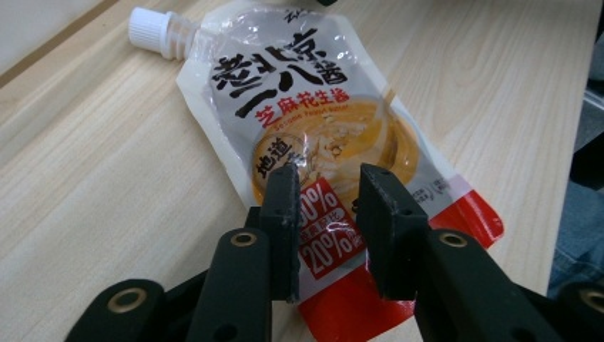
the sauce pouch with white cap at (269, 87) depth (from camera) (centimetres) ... 13.4
